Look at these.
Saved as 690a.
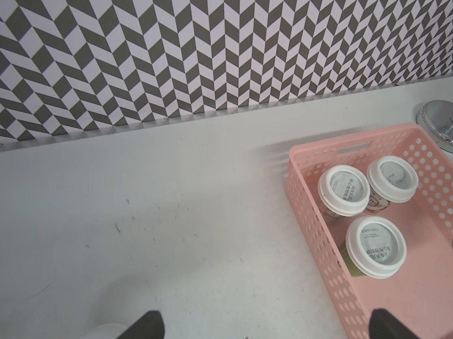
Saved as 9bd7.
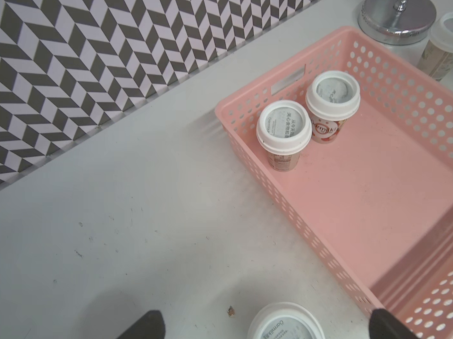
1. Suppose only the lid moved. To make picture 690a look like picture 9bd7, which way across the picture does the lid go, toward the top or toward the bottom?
toward the top
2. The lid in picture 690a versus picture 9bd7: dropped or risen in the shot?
dropped
